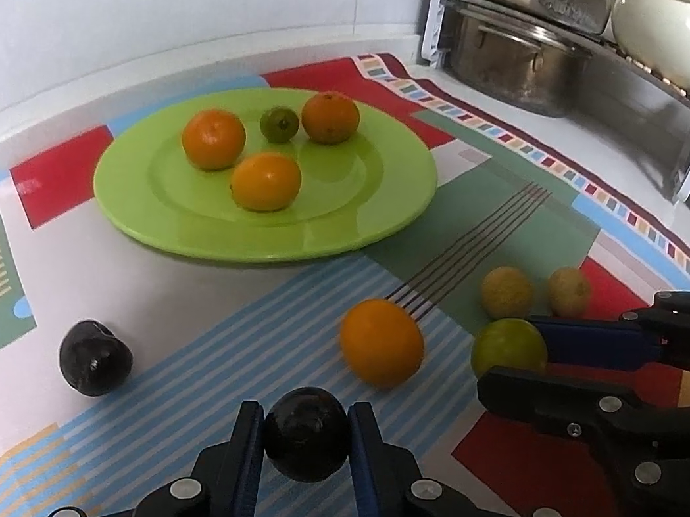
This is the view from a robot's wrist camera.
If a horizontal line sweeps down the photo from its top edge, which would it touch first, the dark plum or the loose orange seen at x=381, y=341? the loose orange
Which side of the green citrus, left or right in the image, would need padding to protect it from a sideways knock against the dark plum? left
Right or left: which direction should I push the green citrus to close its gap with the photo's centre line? left
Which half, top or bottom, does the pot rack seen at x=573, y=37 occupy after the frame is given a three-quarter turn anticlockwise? bottom
